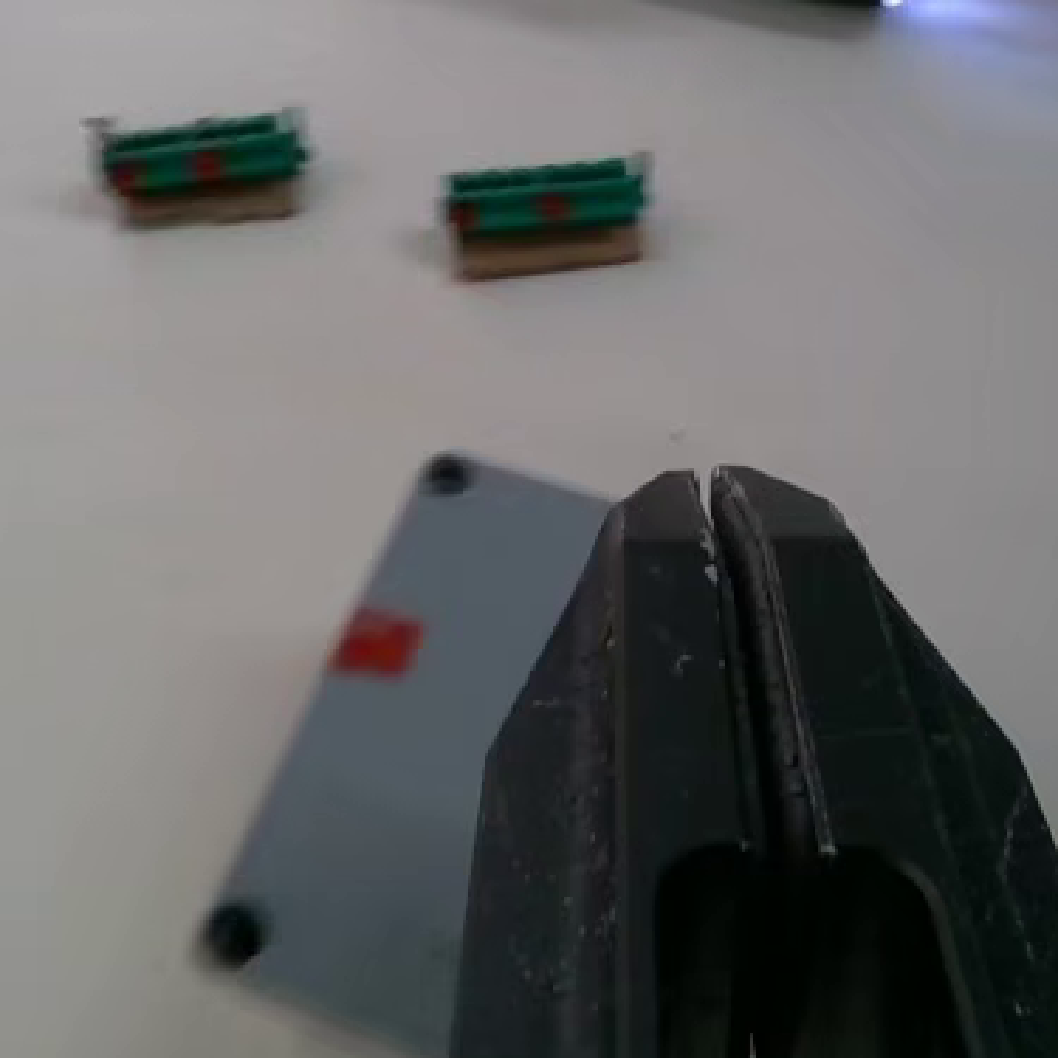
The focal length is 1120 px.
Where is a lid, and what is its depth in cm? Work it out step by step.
Location: (396, 718)
Edges: (318, 1013), (480, 464)
Apparent size = √((480 - 318)² + (1013 - 464)²) = 572 px
True size ≈ 7.6 cm
Distance from the camera = focal length × true size / apparent size = 1120 × 7.6 / 572 = 14.9 cm
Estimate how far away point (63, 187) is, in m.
0.28
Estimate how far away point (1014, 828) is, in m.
0.06
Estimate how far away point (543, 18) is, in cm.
32.1
